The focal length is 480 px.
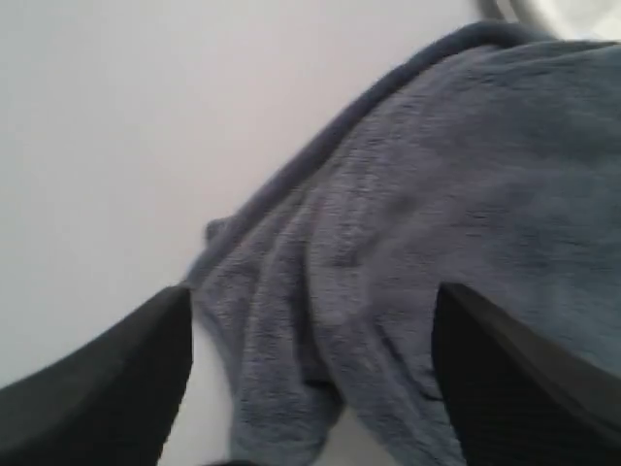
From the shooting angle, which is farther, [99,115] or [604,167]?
[99,115]

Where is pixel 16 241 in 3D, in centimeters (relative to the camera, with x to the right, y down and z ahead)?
(-23.2, 2.4, 38.5)

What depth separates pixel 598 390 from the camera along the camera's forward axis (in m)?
0.073

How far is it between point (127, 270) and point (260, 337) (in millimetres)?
163

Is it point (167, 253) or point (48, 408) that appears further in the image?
point (167, 253)

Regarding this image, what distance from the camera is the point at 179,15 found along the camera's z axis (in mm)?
331

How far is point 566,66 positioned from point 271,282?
0.173 metres

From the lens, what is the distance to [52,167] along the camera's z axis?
37.0cm

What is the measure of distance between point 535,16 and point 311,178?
0.510 ft

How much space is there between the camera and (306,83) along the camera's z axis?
1.023 feet

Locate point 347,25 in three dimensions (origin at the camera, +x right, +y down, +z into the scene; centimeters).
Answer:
(2.5, -11.7, 30.2)

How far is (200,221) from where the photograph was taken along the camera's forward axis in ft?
1.118

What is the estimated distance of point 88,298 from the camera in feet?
1.218

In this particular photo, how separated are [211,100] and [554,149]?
0.708ft

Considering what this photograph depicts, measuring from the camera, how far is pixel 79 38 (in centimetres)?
35.5

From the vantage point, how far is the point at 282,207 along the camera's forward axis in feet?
0.997

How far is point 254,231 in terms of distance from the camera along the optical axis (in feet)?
1.021

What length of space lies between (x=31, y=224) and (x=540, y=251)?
1.186ft

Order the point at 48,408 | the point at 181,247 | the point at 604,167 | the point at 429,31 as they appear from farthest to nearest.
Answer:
the point at 181,247, the point at 429,31, the point at 604,167, the point at 48,408

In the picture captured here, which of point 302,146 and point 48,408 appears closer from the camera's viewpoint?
point 48,408

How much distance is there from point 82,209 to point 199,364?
0.482 ft

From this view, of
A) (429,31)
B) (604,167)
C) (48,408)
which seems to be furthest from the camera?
(429,31)

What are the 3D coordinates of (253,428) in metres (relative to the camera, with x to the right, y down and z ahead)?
(-0.028, 0.110, 0.244)
